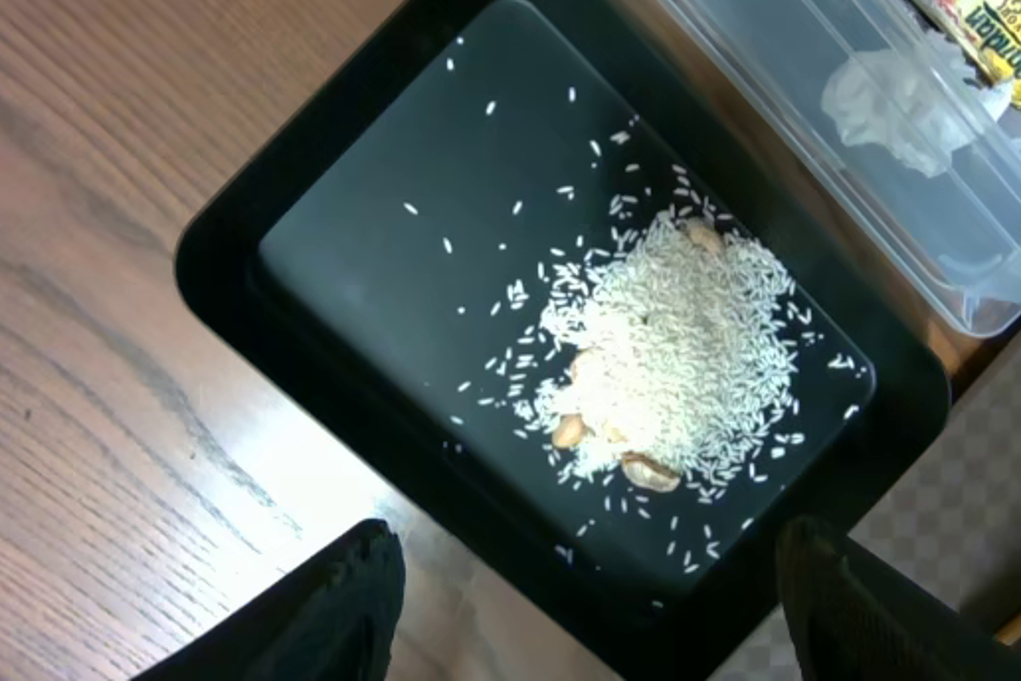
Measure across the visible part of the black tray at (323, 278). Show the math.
Actual size ≈ 20.1 cm
Edge pixels: (407, 494), (739, 148)
Apparent size = √((739 − 407)² + (494 − 148)²) = 480 px
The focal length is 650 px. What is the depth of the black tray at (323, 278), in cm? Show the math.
Distance from the camera = focal length × actual size / apparent size = 650 × 20.1 / 480 = 27.2 cm
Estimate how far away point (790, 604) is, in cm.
9.2
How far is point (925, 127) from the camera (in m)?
0.223
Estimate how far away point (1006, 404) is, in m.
0.313
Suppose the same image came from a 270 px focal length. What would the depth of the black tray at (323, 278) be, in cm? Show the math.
Distance from the camera = focal length × actual size / apparent size = 270 × 20.1 / 480 = 11.3 cm
